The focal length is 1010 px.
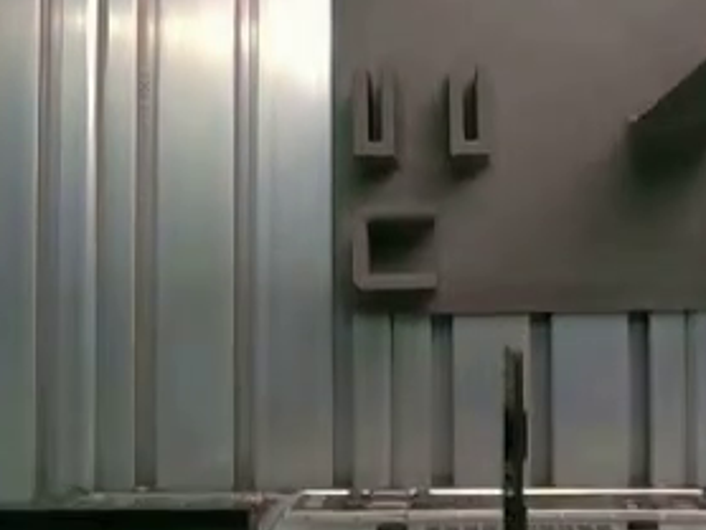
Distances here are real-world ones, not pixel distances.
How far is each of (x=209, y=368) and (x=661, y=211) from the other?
190 millimetres

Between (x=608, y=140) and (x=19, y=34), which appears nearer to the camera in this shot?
(x=608, y=140)

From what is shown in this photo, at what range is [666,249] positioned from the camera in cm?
39.0

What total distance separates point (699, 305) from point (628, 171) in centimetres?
6.0

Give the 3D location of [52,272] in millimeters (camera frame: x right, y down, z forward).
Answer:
(-119, 3, 415)

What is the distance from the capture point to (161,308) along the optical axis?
411 millimetres

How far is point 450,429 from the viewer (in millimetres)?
400

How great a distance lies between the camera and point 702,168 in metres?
0.389

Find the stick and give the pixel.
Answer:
(514, 470)

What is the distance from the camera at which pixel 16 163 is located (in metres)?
0.418

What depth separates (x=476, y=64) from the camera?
39.8 cm

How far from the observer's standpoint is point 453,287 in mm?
396

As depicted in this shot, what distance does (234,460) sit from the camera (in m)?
0.405

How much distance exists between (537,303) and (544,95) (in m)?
0.083

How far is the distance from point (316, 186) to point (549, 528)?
0.537 feet

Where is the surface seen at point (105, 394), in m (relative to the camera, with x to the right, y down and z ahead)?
(-0.098, 0.052, 0.411)
